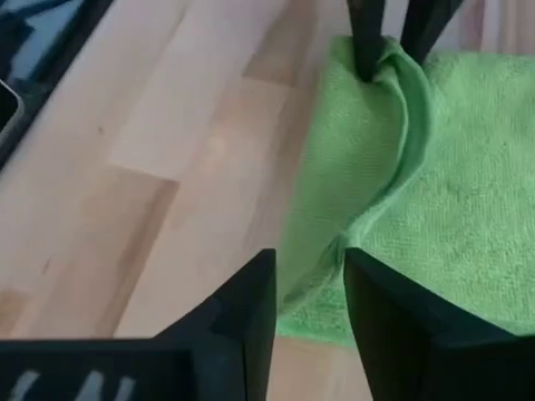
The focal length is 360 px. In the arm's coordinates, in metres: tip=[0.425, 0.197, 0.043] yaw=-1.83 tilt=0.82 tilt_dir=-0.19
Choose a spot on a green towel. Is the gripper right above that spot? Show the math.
Green towel: at (464, 178)
Where the gripper would land: (310, 293)
Offset right in the picture ≈ 0.072 m
Offset up in the picture ≈ 0.050 m
Picture right, in the arm's axes = (cos(yaw), sin(yaw)) = (cos(-1.83), sin(-1.83)) = (-0.256, -0.967)
Picture up, in the arm's axes = (-sin(yaw), cos(yaw)) = (0.967, -0.256)
Move = offset right · picture right + offset up · picture up = 0.072 · (-0.256, -0.967) + 0.050 · (0.967, -0.256) = (0.030, -0.082) m
Goal = tip + move = (0.425, 0.197) + (0.030, -0.082) = (0.455, 0.115) m
Length of the move = √(0.030² + (-0.082)²) = 0.087 m
Lined up (within 0.02 m)? 0.087 ≥ 0.02, so no
